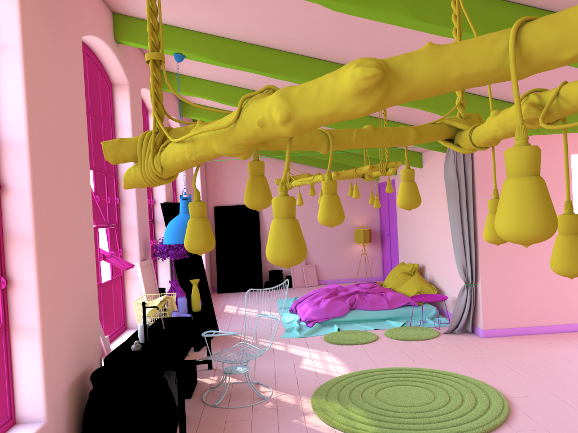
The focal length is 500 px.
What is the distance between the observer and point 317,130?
1859 millimetres

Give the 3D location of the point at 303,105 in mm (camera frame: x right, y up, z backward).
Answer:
(30, 244, -1043)

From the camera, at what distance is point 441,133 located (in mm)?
2085

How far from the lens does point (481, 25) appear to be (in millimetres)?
3327

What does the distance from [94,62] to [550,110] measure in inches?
193

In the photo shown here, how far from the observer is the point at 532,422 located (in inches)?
173

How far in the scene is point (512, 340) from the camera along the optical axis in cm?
698

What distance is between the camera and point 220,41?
5246 mm

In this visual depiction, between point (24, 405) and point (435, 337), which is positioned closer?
point (24, 405)

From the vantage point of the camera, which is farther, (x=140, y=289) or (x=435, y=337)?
(x=435, y=337)

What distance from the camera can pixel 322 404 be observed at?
490 cm

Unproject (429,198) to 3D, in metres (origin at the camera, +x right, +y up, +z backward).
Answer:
(2.57, 0.44, -9.18)

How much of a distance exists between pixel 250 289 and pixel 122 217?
1919mm

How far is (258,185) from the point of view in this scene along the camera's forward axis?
67.9 inches

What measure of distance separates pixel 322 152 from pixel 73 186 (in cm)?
266

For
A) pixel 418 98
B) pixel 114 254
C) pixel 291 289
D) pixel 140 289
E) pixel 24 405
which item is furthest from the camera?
pixel 291 289

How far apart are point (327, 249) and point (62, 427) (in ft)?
33.0

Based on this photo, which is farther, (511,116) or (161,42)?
(161,42)

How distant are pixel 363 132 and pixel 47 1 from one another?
2858 millimetres

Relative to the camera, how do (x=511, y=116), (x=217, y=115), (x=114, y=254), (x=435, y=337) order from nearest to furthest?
(x=511, y=116)
(x=114, y=254)
(x=435, y=337)
(x=217, y=115)

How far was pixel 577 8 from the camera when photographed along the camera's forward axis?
845 millimetres

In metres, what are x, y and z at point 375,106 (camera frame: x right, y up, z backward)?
(0.17, 0.22, -0.97)

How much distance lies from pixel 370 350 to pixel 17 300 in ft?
15.7
